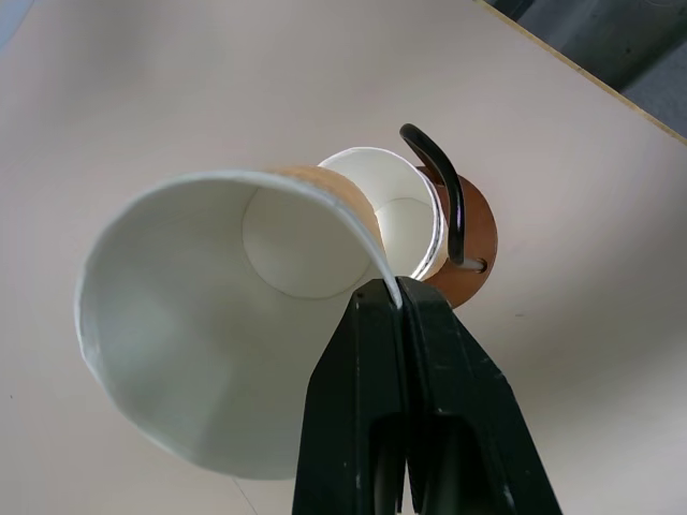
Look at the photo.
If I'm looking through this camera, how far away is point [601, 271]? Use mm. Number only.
266
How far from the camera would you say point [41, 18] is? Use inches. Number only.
17.4
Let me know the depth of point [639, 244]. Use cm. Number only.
25.8
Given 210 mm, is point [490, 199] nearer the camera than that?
no
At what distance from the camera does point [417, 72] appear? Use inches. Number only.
12.0
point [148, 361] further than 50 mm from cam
yes
